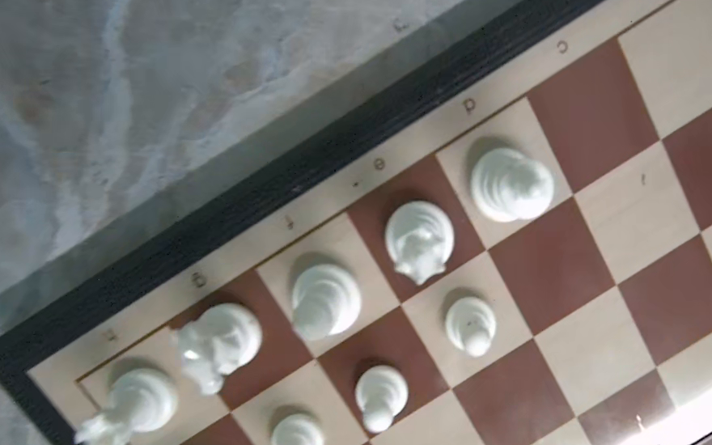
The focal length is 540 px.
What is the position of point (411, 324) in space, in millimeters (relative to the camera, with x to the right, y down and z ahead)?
(18, 30, 169)

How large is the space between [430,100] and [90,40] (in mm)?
99

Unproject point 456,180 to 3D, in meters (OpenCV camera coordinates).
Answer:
(0.031, -0.011, 0.165)

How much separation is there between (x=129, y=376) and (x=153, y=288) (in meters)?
0.03

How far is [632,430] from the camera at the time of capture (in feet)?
0.54

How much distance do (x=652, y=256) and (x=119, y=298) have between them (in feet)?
0.53

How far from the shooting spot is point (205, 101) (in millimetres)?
186

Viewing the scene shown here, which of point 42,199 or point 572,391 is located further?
point 42,199

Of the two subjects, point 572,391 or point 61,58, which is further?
point 61,58

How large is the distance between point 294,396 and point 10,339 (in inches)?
3.23

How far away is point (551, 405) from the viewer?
166mm

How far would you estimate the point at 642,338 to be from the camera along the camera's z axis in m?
0.16

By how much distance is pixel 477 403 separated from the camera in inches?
6.65

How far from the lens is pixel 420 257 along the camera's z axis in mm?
160

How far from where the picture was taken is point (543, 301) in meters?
0.16

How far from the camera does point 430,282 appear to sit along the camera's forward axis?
16.8cm

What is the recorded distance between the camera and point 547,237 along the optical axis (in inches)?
6.39

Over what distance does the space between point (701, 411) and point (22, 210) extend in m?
0.23

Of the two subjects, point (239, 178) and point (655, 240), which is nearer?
point (655, 240)

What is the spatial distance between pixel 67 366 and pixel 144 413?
30 millimetres

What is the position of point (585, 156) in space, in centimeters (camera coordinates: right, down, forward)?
(7.0, -1.9, 15.9)
